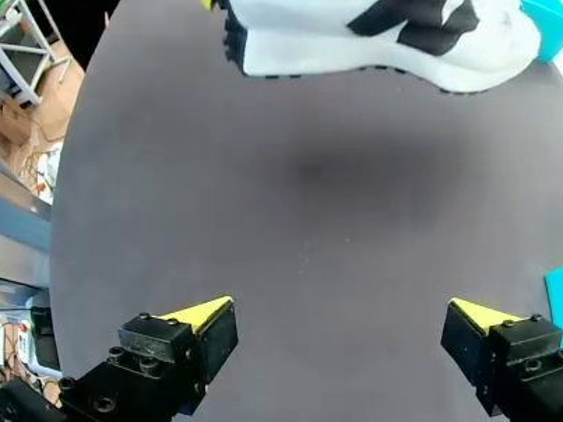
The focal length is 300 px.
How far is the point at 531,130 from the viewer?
1.094 ft

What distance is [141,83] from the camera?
0.371 metres

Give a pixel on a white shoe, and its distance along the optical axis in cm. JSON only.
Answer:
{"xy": [365, 9], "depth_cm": 13.9}

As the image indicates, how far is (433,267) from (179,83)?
0.400m

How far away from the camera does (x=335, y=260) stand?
0.291 meters

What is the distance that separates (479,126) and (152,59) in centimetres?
50.4

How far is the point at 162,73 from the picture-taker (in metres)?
0.375

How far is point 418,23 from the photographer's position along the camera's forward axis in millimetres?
146

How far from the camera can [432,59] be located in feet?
0.564

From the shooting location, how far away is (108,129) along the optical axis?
35.0 centimetres

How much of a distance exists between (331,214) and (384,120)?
142mm

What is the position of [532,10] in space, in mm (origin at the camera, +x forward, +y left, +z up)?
(267, -403, 345)

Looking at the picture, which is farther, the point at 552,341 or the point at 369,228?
the point at 369,228

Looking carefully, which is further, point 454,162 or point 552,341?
point 454,162

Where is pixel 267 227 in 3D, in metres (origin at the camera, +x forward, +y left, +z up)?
(0.304, 0.015, -0.017)

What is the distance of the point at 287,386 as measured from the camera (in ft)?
0.839

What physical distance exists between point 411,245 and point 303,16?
248mm

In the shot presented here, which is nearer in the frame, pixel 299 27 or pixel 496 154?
pixel 299 27
